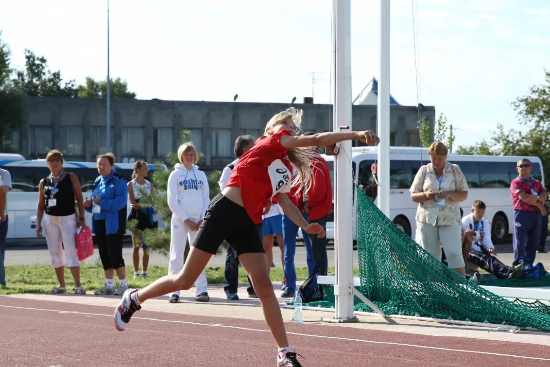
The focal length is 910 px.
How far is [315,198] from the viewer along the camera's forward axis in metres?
10.6

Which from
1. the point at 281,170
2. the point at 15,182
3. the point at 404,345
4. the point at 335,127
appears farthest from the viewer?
the point at 15,182

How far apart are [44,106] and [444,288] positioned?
49187mm

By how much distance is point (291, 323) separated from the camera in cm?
925

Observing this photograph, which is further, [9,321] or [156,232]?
[156,232]

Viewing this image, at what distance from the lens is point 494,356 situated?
7031mm

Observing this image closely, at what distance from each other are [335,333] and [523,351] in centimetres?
185

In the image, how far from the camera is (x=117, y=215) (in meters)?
12.5

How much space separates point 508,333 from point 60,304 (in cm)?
574

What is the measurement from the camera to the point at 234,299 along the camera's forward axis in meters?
11.8

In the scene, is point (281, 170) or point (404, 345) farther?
point (404, 345)

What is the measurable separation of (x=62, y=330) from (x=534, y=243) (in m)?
8.84

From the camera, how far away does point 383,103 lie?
1235 centimetres

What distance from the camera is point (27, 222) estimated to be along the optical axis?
1234 inches

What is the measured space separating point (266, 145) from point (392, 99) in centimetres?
5919

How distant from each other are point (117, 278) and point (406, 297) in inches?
279

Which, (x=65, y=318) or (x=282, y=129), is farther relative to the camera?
(x=65, y=318)

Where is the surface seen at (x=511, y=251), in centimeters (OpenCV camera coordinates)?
(686, 196, 2619)

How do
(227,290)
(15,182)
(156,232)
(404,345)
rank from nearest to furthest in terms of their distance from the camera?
(404,345), (227,290), (156,232), (15,182)

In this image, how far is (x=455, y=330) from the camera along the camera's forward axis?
8597 millimetres

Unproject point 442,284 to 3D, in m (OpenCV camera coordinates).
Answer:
(1.68, 1.02, 9.10)

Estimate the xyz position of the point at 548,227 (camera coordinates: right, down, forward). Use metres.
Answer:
(10.34, 1.65, 34.05)

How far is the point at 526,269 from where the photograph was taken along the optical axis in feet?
43.4
